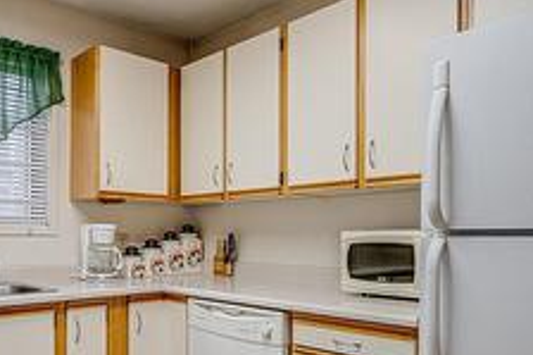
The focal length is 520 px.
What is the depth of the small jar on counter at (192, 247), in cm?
328.5
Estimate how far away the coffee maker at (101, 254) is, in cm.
286.9
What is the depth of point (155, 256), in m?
3.06
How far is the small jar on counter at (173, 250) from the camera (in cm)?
318.3
